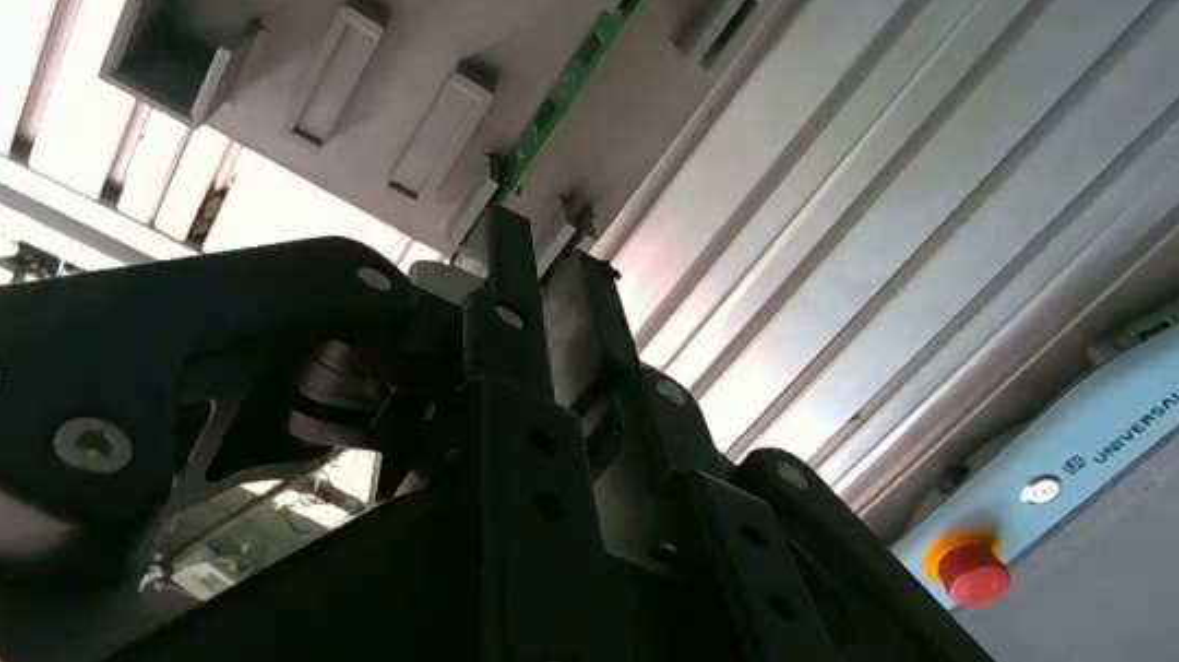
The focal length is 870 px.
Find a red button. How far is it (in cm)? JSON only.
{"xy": [977, 580], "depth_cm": 39.8}
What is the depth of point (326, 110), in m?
0.34
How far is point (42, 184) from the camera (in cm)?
37.0
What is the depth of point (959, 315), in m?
0.39
